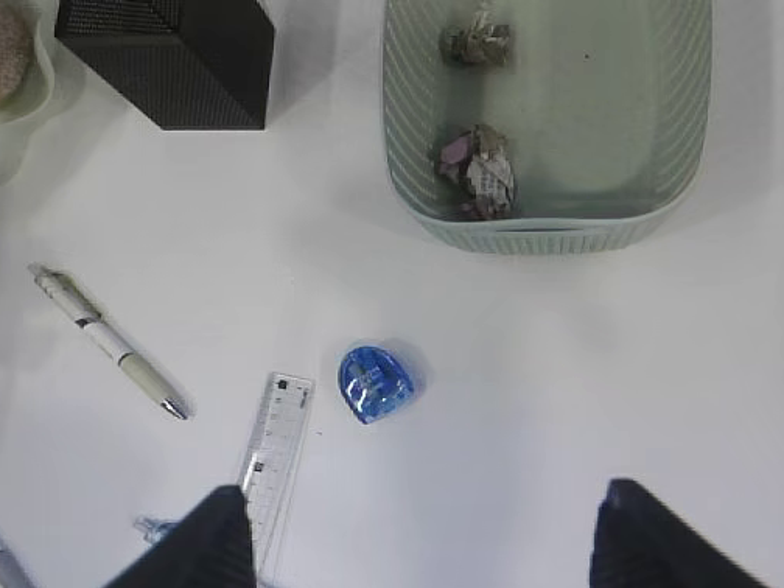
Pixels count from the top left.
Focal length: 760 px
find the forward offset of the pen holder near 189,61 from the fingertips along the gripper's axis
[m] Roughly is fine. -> 0.34 m.
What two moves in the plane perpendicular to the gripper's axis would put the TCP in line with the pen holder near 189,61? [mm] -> Left by 114 mm, up by 41 mm.
